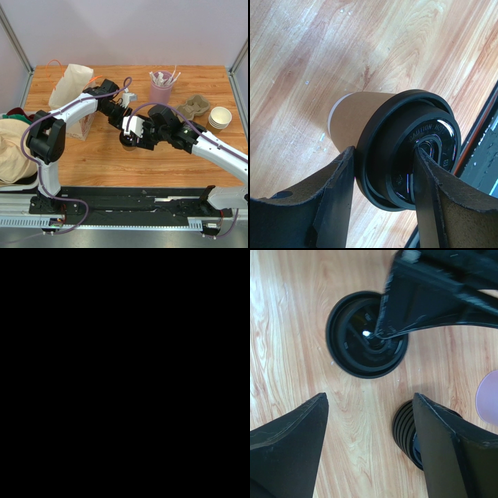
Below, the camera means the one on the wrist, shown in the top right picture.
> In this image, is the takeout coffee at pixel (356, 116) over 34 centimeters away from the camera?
No
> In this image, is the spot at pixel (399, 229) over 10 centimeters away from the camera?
Yes
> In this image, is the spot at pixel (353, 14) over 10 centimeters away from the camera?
Yes
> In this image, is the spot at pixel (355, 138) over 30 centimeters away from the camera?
No
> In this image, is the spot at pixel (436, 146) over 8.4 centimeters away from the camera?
Yes
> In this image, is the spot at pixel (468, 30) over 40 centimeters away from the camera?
No
